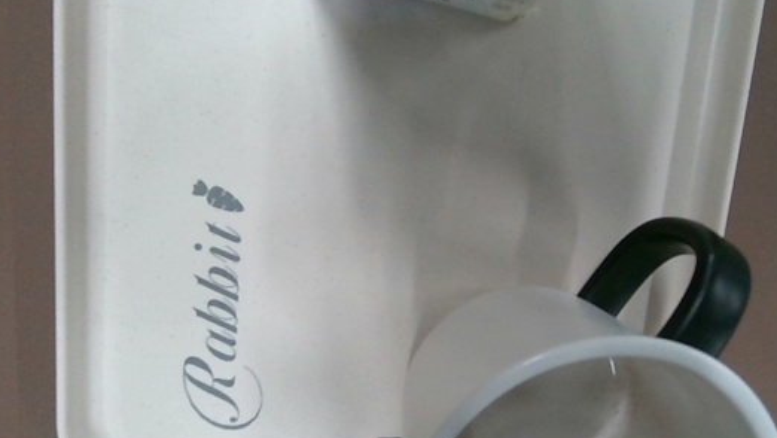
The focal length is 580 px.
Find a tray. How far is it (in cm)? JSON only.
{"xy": [305, 164], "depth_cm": 19.4}
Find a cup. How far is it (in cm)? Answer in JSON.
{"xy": [596, 420], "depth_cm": 21.2}
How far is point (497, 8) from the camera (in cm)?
17.9
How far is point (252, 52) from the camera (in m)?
0.19
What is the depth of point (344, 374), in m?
0.21
